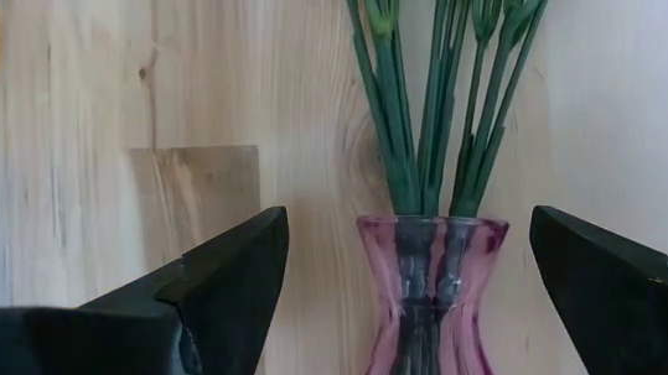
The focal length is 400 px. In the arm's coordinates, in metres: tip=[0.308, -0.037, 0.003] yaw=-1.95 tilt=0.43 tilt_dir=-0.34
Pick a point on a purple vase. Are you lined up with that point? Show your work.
Purple vase: pixel (431, 254)
Where the gripper would land: (410, 227)
Error right in the picture ~ 0.004 m
Error up in the picture ~ -0.005 m
Picture right, in the arm's axes = (cos(yaw), sin(yaw)) = (cos(-1.95), sin(-1.95)) = (-0.370, -0.929)
Picture up, in the arm's axes = (-sin(yaw), cos(yaw)) = (0.929, -0.370)
Move = error right * picture right + error up * picture up = 0.004 * (-0.370, -0.929) + (-0.005) * (0.929, -0.370) = (-0.006, -0.002) m
New position = tip + move = (0.308, -0.037) + (-0.006, -0.002) = (0.302, -0.039) m
Length of the move = sqrt((-0.006)**2 + (-0.002)**2) = 0.006 m
Lined up (within 0.02 m)? 0.006 < 0.02, so yes
